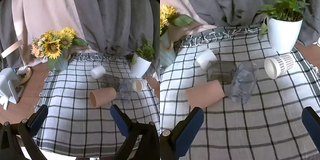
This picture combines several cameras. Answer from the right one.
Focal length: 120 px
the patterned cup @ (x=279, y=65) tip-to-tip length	10.7 centimeters
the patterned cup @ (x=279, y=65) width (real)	5.9 centimeters
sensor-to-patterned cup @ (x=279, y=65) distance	36.7 centimeters
